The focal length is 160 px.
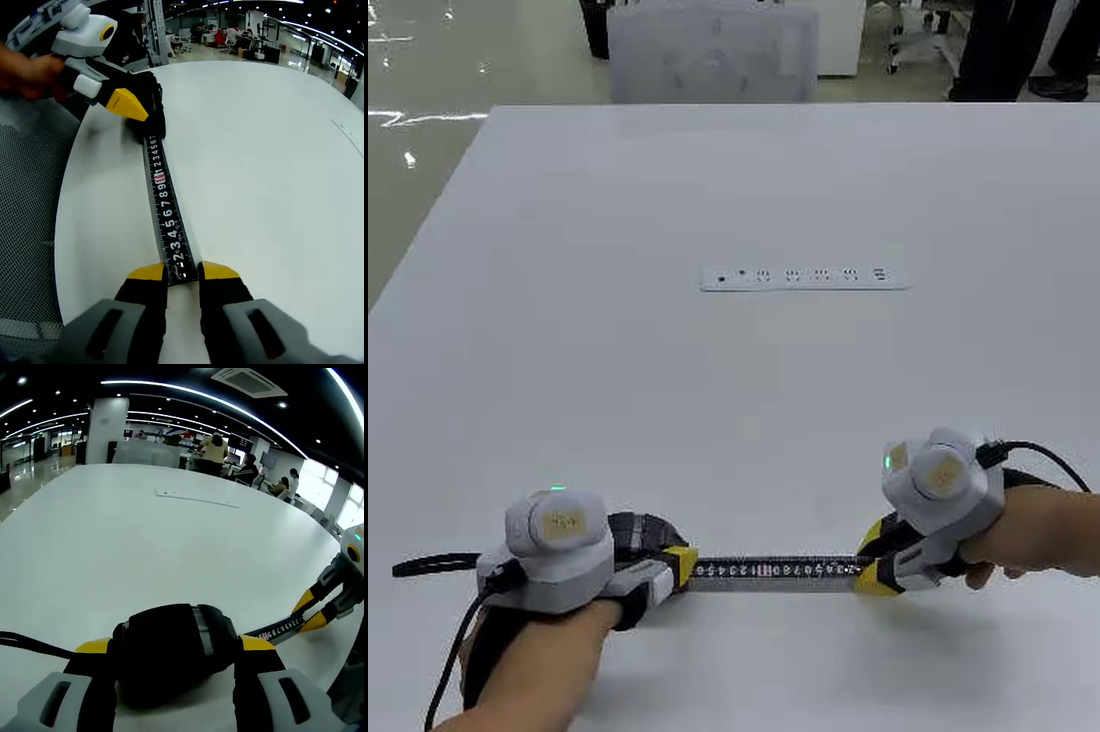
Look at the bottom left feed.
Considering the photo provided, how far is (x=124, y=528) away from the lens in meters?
0.29

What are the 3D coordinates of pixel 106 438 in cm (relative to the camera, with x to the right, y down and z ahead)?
(-240.6, -366.1, 386.7)

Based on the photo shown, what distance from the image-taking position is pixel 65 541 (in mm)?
220

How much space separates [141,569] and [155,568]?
0.80 inches

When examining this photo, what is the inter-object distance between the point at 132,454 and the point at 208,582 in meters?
1.08

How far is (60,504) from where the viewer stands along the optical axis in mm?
315

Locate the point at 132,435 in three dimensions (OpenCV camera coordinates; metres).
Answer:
(-1.866, -4.413, 4.797)

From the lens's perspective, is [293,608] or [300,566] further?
[300,566]

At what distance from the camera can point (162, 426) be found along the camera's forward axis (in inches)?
204.89

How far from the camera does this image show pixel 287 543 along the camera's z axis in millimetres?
435

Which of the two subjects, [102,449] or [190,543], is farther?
[102,449]

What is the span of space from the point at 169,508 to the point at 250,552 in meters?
0.23

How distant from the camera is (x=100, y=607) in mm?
155

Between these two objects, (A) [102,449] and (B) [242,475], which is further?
(A) [102,449]

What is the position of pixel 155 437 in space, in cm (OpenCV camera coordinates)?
(-103.7, -442.1, 512.9)

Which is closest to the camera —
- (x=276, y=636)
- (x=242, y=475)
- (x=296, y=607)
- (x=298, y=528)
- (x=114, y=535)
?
(x=276, y=636)

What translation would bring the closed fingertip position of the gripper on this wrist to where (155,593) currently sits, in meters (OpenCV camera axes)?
(-0.036, -0.013, 0.078)

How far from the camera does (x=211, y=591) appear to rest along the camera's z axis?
21.1 cm

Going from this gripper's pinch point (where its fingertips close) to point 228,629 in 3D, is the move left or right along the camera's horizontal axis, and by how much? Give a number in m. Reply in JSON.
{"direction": "right", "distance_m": 0.024}

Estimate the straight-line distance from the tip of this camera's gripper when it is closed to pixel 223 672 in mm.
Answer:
71

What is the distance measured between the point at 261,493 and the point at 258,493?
8.5 centimetres

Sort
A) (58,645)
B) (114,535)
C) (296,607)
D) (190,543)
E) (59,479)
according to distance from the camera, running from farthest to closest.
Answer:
(59,479), (190,543), (114,535), (296,607), (58,645)

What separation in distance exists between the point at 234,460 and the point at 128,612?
471.1 centimetres

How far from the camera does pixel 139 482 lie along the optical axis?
1.792 ft

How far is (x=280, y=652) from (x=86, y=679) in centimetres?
21.2

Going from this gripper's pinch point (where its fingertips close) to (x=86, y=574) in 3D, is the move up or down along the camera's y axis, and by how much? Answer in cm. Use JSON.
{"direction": "up", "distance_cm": 3.6}

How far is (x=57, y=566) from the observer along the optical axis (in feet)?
0.58
